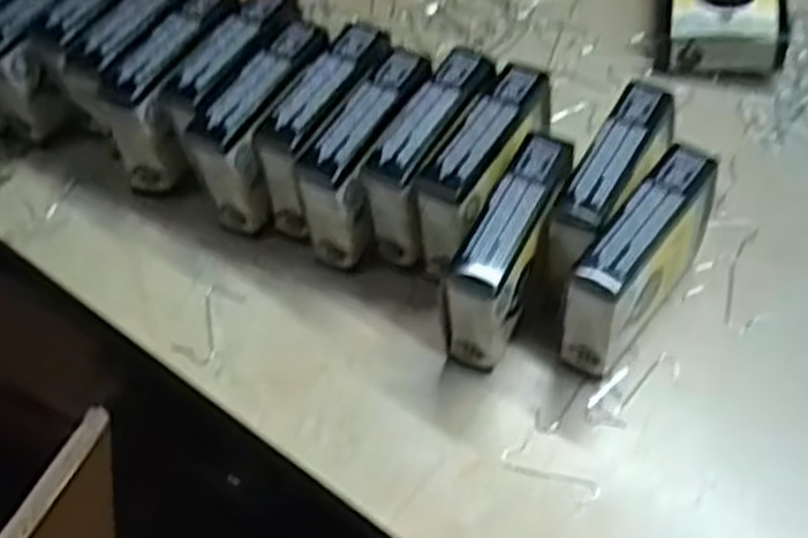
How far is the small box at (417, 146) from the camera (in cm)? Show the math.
Opposite edges: (463, 47), (379, 254)
Actual size ~ 8.9 cm
Apparent size = sqrt((463 - 379)**2 + (254 - 47)**2) = 223 px
Focal length ~ 900 px
Distance from the camera = focal length * actual size / apparent size = 900 * 8.9 / 223 = 35.9 cm
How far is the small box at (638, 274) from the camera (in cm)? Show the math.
Opposite edges: (715, 159), (561, 359)
Actual size ~ 9.4 cm
Apparent size = sqrt((715 - 561)**2 + (359 - 159)**2) = 252 px
Distance from the camera = focal length * actual size / apparent size = 900 * 9.4 / 252 = 33.6 cm
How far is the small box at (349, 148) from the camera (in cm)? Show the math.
Opposite edges: (395, 48), (319, 260)
Actual size ~ 9.1 cm
Apparent size = sqrt((395 - 319)**2 + (260 - 48)**2) = 225 px
Distance from the camera = focal length * actual size / apparent size = 900 * 9.1 / 225 = 36.4 cm
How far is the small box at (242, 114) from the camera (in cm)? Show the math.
Opposite edges: (297, 20), (227, 228)
Actual size ~ 9.1 cm
Apparent size = sqrt((297 - 227)**2 + (228 - 20)**2) = 219 px
Distance from the camera = focal length * actual size / apparent size = 900 * 9.1 / 219 = 37.4 cm
